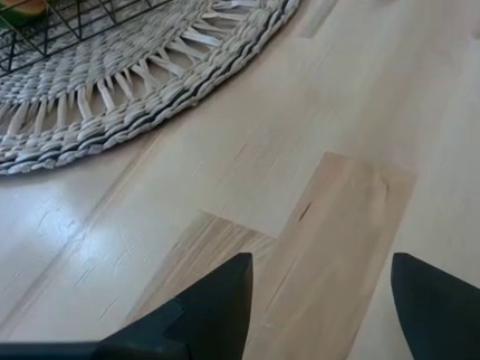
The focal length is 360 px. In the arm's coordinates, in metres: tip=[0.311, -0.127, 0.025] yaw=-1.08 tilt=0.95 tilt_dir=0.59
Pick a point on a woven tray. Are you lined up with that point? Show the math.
Woven tray: pixel (49, 115)
Spot straight below the gripper: (327, 294)
Error right in the picture ≈ -0.163 m
Error up in the picture ≈ 0.125 m
Picture right, in the arm's axes = (cos(yaw), sin(yaw)) = (cos(-1.08), sin(-1.08)) = (0.471, -0.882)
Picture up, in the arm's axes = (-sin(yaw), cos(yaw)) = (0.882, 0.471)
Move = error right × picture right + error up × picture up = -0.163 × (0.471, -0.882) + 0.125 × (0.882, 0.471) = (0.033, 0.203) m
Target = tip + move = (0.311, -0.127) + (0.033, 0.203) = (0.344, 0.076) m
Length of the move = √(0.033² + 0.203²) = 0.206 m
Lined up (within 0.02 m)? 0.206 ≥ 0.02, so no
